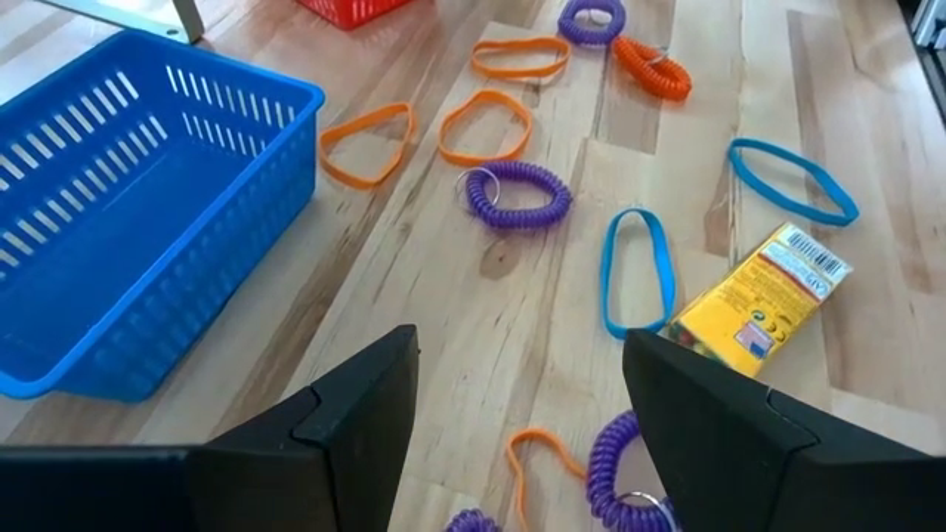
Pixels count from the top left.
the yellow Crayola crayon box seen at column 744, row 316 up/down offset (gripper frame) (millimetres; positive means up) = -35
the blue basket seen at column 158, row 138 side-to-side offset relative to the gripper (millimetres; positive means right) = -179
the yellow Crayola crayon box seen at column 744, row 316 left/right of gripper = right
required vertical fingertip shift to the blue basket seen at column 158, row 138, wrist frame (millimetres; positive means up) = +35
